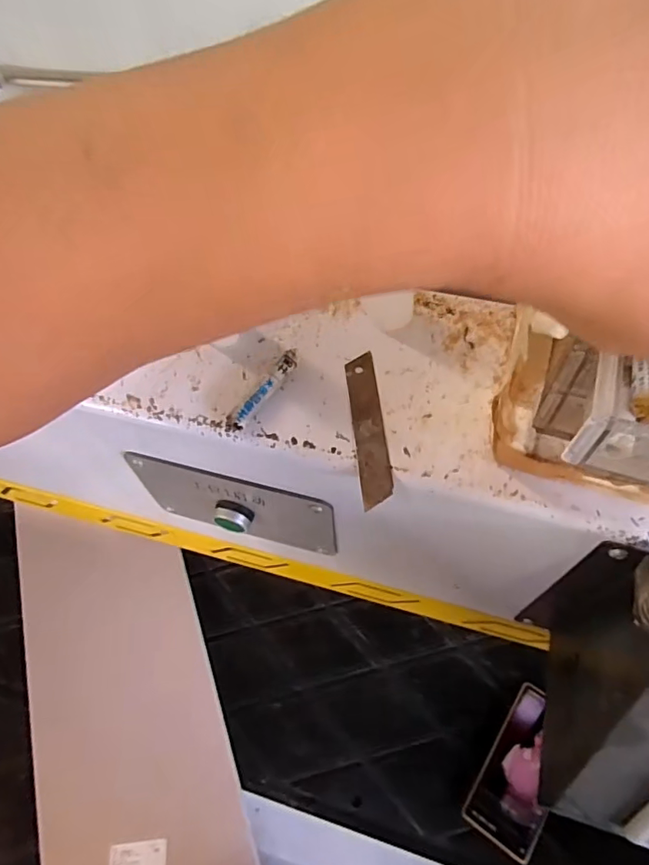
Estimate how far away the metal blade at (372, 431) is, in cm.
29.8
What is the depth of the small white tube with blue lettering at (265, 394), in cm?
30.4
